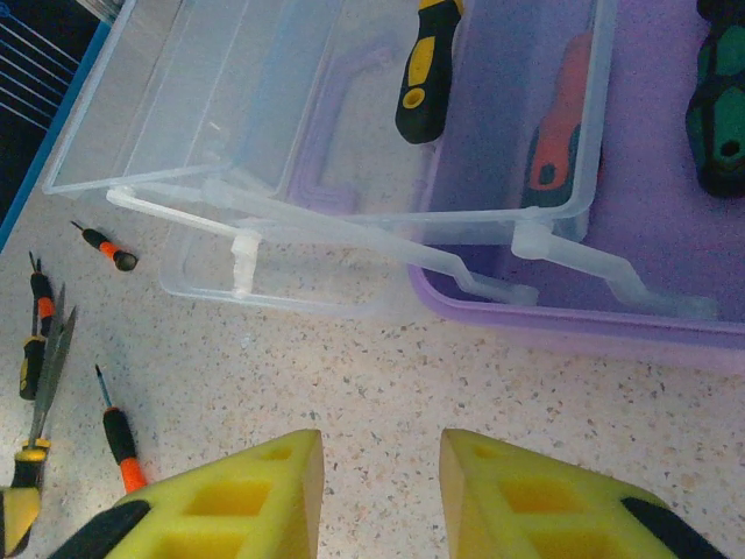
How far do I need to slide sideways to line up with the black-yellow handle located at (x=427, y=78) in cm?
1.6cm to the right
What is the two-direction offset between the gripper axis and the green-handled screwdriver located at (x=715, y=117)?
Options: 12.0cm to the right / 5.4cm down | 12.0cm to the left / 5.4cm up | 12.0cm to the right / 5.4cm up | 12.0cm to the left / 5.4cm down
12.0cm to the right / 5.4cm up
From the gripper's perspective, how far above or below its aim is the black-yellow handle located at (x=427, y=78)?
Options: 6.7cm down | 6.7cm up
6.7cm up
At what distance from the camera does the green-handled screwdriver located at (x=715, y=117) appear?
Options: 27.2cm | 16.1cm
16.1cm
